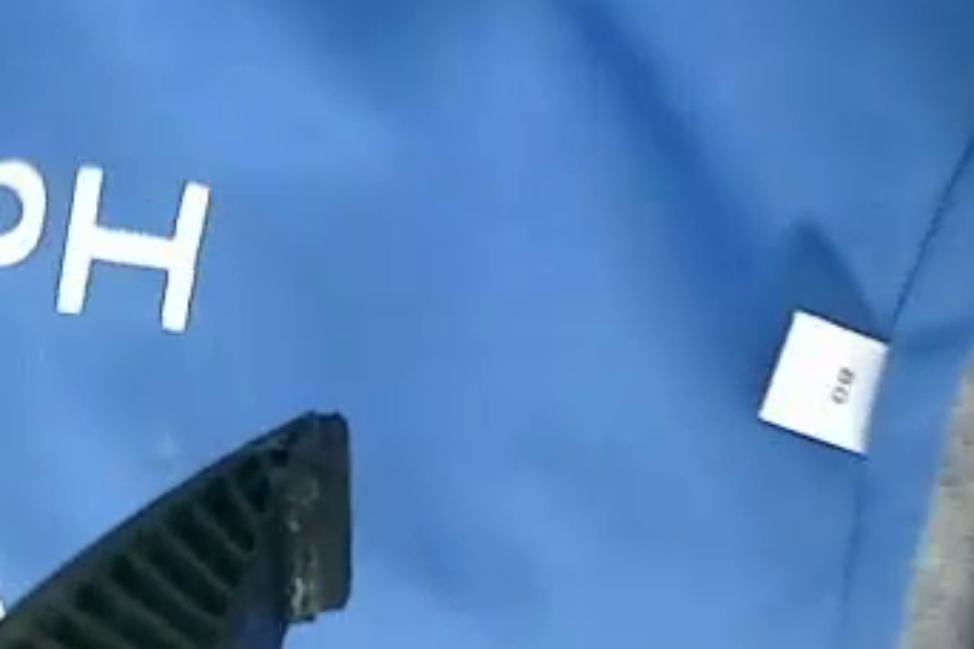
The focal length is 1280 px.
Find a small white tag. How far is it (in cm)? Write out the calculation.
Pixel: (830, 368)
Endpoints: (809, 437), (848, 330)
Apparent size = sqrt((848 - 809)**2 + (437 - 330)**2) = 114 px
Physical size ~ 1.7 cm
Depth = focal length * physical size / apparent size = 1280 * 1.7 / 114 = 19.1 cm
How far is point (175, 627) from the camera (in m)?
0.100
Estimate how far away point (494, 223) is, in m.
0.179
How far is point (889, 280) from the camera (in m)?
0.180
